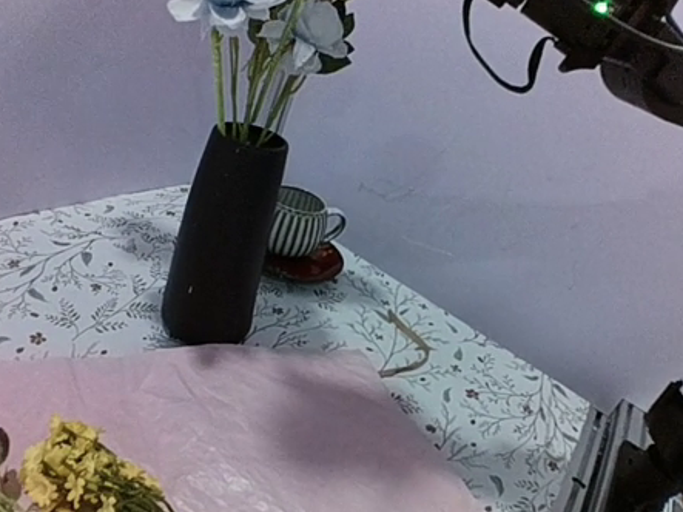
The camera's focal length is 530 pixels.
camera-to-black vase distance (centimeters)	45
width (the black vase) (centimeters)	8
distance between the red saucer seen at (321, 266) and the black vase seen at (219, 256) (centimeters)	26
